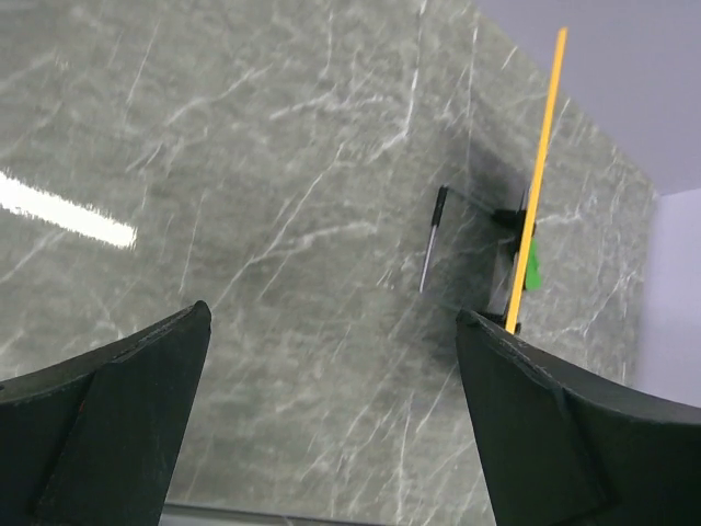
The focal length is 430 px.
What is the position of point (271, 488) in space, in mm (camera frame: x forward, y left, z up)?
(409, 75, -213)

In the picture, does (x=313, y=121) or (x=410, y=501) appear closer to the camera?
(x=313, y=121)

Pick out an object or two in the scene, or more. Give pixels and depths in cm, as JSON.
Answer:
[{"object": "thin pen", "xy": [439, 206], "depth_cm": 55.1}]

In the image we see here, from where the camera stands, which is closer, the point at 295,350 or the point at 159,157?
the point at 159,157

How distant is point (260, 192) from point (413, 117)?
0.772ft

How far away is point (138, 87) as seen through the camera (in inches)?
14.64

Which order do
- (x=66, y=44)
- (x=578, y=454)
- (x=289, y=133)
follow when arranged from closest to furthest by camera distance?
(x=578, y=454) < (x=66, y=44) < (x=289, y=133)

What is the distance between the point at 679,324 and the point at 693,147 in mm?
331

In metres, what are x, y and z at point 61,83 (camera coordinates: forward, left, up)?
(0.342, 0.232, 0.147)

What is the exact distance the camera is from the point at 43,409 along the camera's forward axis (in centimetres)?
7.0

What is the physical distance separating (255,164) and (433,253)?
0.807 ft

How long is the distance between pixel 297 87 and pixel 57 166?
9.48 inches

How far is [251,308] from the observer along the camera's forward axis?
41.2 centimetres

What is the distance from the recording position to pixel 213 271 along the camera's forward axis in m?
0.395

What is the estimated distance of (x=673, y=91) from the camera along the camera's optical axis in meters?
0.679

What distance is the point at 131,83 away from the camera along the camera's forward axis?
369mm

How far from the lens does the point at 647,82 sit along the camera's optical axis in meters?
0.676

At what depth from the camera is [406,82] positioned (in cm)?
54.0
